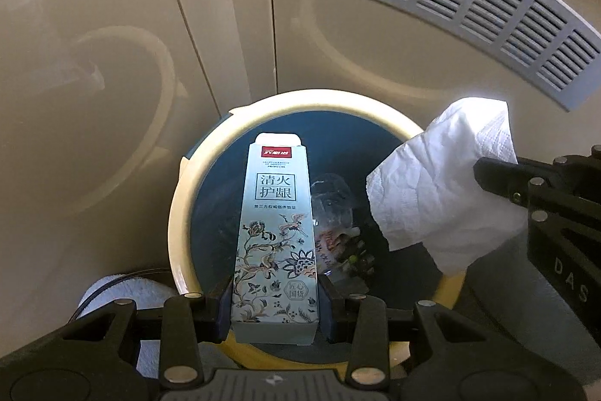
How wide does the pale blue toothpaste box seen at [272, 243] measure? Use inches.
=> 1.5 inches
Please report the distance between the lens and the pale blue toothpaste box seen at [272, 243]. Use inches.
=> 6.0 inches
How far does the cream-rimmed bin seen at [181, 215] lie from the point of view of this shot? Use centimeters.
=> 29.0 centimeters
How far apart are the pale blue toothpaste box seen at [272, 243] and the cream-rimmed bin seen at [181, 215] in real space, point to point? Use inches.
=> 6.5 inches
